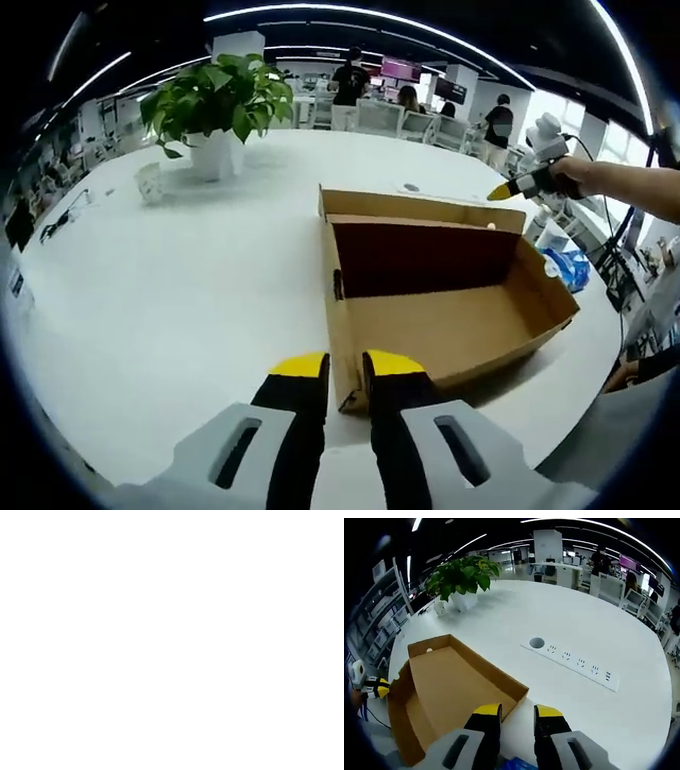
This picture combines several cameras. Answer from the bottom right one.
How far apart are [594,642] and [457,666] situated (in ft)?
1.29

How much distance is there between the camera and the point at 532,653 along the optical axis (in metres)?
0.28

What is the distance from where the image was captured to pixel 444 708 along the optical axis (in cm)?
14.1

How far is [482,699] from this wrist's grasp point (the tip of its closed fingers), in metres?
0.10

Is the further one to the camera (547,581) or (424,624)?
(547,581)

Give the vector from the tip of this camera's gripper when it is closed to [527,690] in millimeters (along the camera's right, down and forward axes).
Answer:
(7, 7, 50)

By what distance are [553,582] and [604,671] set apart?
4.12 m

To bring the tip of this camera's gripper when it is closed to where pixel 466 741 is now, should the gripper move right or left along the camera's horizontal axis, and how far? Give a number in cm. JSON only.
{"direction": "left", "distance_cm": 4.0}

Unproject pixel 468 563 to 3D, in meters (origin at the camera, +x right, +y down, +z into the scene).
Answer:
(-0.213, -0.393, 0.337)

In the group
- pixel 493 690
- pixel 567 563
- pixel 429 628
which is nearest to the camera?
pixel 493 690

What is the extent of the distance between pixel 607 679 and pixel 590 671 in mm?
51

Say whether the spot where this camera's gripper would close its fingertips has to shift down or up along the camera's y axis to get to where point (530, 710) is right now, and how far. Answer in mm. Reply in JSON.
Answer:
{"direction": "down", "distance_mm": 56}

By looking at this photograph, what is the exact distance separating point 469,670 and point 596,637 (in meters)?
0.39

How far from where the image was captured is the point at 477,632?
36.9 cm

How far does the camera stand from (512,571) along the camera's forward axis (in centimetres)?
417.0

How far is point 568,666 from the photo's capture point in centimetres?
24.4

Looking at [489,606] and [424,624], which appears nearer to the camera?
[489,606]

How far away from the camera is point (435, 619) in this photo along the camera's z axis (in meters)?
0.54

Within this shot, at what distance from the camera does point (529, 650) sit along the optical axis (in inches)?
11.33

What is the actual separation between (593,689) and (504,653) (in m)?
0.24

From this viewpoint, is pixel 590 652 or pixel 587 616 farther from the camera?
pixel 587 616

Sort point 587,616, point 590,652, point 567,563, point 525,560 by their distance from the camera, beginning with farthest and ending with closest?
point 525,560
point 567,563
point 587,616
point 590,652

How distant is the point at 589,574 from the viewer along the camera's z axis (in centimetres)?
160.2

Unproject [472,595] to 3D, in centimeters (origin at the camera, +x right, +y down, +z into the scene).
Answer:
(-22.9, -29.8, 48.0)

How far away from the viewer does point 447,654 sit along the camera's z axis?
0.27 m

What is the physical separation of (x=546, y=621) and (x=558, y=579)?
2.74 m

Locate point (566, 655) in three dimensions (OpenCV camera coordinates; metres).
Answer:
(0.126, 0.006, 0.265)
